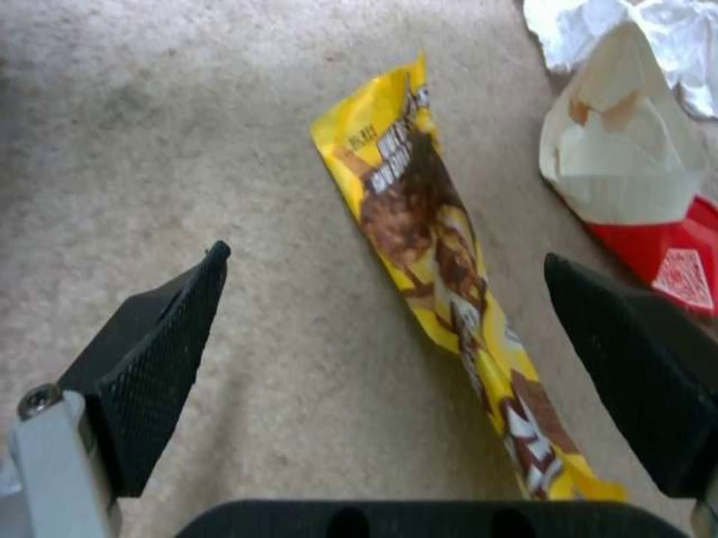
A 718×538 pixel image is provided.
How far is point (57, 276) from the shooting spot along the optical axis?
15.4cm

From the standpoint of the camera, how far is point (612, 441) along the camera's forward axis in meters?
0.17

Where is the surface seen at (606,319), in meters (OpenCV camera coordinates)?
(0.064, 0.010, 0.093)

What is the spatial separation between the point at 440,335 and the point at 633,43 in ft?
0.53

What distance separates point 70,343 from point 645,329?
0.19 m

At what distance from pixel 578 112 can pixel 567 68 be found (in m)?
0.09

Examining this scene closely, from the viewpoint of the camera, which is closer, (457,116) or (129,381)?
(129,381)

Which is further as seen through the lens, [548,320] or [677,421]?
[548,320]

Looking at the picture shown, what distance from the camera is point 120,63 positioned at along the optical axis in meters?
0.21

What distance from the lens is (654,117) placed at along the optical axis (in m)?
0.19

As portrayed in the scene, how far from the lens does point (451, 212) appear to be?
172 mm

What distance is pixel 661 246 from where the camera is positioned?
190 millimetres

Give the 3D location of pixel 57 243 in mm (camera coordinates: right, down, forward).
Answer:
(-136, -8, 161)

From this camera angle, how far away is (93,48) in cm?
21.6

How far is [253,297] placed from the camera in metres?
0.17

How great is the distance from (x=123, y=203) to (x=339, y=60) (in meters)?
0.15

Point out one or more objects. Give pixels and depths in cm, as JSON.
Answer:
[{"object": "red-and-white carton", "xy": [636, 172], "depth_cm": 19.3}, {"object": "wrapper", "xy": [434, 246], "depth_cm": 17.4}]

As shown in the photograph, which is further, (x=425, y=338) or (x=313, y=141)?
(x=313, y=141)
